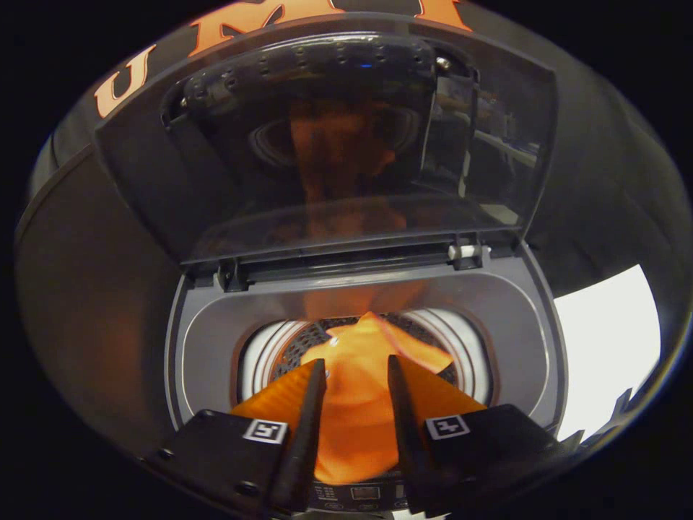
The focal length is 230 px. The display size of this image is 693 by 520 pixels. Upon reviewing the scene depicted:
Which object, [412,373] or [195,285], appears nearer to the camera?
[412,373]

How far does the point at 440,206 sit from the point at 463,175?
4.5 cm

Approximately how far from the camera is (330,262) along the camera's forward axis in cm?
25.2

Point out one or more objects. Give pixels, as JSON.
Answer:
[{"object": "grey top-loading washing machine", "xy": [205, 339]}, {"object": "dark see-through lid", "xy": [349, 144]}, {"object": "orange garment", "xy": [356, 426]}]

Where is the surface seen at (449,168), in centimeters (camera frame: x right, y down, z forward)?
(9.4, -9.8, 18.5)

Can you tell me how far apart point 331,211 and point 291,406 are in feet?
0.616

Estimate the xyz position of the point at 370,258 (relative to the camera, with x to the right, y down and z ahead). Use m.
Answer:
(0.026, -0.001, 0.248)

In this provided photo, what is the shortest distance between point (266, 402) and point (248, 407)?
0.034ft

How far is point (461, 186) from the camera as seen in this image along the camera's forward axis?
19.9 cm

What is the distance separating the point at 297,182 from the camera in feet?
0.635

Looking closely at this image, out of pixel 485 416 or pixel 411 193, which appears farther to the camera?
pixel 411 193

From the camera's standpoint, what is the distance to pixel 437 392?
0.306ft

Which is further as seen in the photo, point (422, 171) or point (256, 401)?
point (422, 171)

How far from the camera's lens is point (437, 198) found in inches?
8.26

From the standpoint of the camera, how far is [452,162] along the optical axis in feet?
0.590

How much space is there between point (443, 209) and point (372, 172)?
88 millimetres

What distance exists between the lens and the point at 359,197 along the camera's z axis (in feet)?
0.684

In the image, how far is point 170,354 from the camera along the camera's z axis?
0.190 meters
